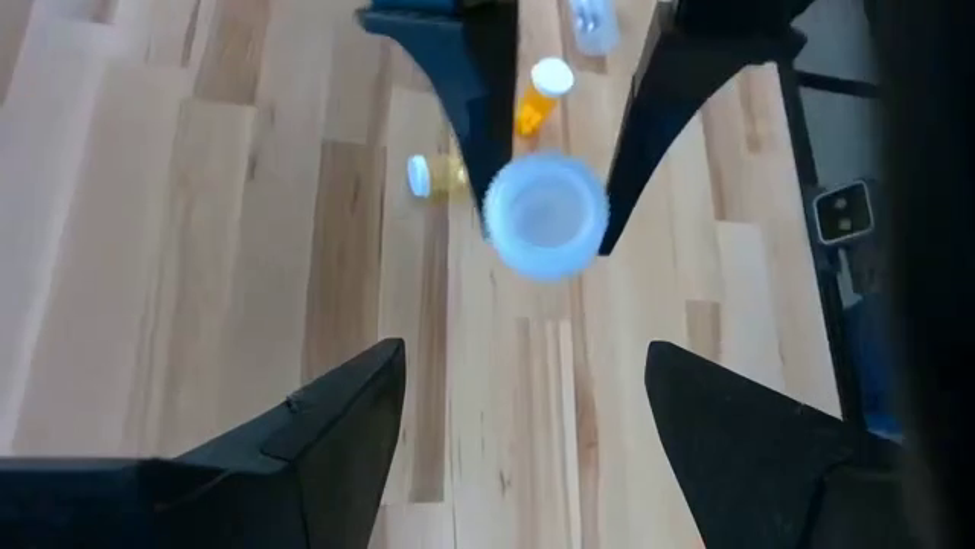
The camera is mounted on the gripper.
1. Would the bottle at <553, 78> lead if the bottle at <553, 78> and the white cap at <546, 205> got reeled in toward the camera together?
no
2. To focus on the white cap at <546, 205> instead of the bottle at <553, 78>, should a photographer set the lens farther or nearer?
nearer
